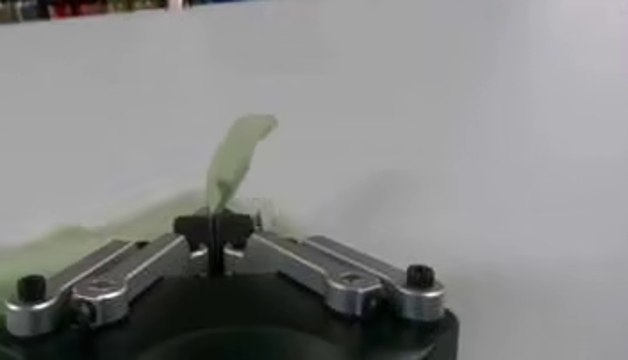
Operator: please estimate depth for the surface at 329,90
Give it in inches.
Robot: The surface at 329,90 sits 16.8 inches from the camera.
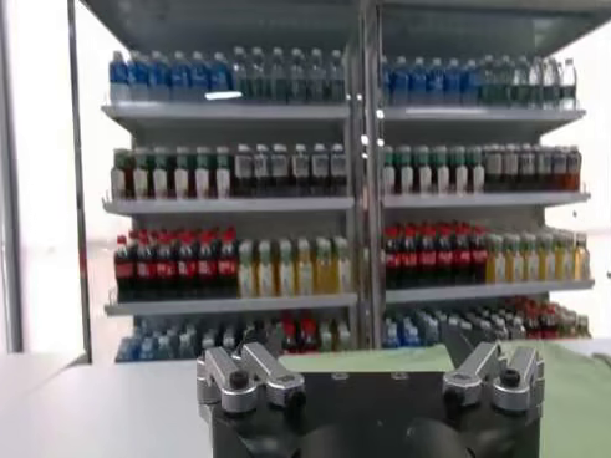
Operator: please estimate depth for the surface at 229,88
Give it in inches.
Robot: The surface at 229,88 sits 48.0 inches from the camera.
